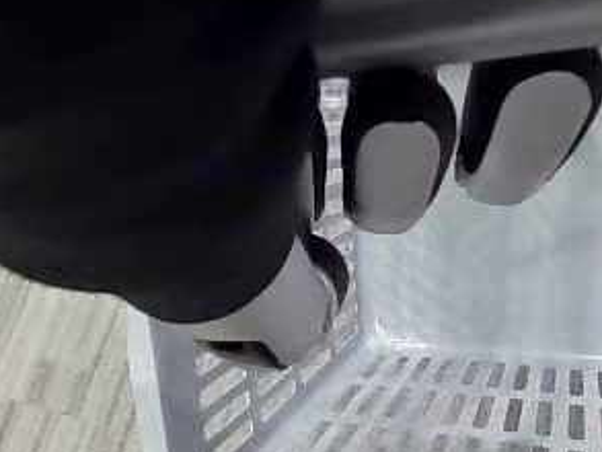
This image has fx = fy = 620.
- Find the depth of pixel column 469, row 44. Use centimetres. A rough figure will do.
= 7
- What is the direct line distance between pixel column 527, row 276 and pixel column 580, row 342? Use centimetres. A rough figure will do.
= 4
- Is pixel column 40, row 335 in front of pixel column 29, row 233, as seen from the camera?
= Nope
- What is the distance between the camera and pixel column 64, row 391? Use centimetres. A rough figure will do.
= 79
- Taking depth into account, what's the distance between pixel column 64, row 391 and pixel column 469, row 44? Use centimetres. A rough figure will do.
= 82
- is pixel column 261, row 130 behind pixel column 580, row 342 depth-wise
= Nope
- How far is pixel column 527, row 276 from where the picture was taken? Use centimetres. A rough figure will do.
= 33
